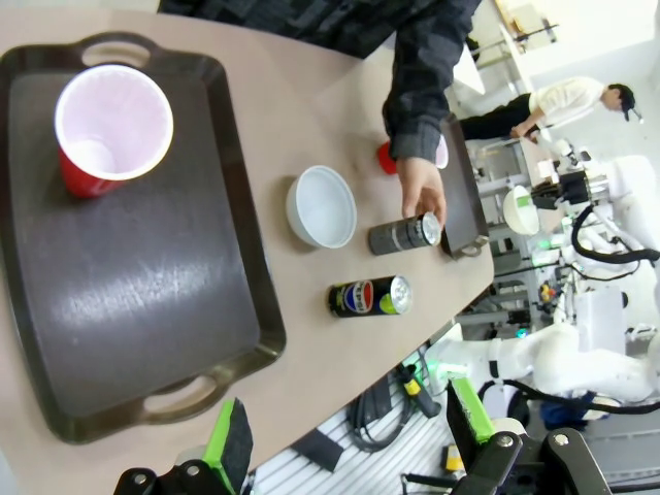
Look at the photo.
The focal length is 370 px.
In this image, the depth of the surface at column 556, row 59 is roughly 2.64 meters.
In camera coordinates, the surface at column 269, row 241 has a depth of 0.48 meters.
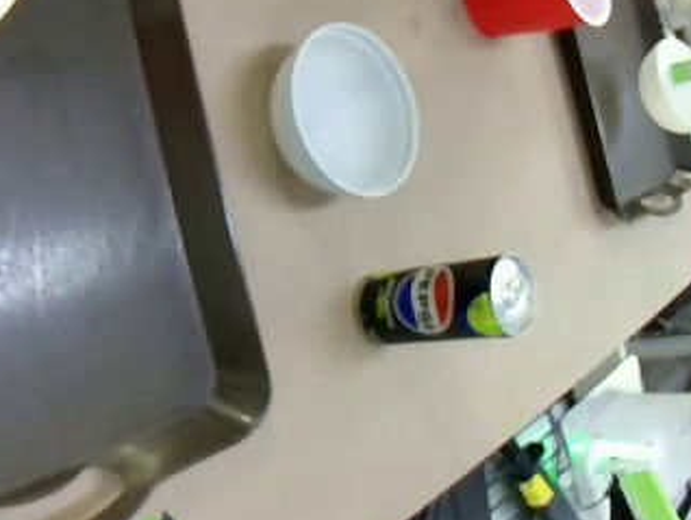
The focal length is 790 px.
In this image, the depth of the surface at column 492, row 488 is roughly 0.85 meters.
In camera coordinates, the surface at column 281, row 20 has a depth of 0.52 meters.
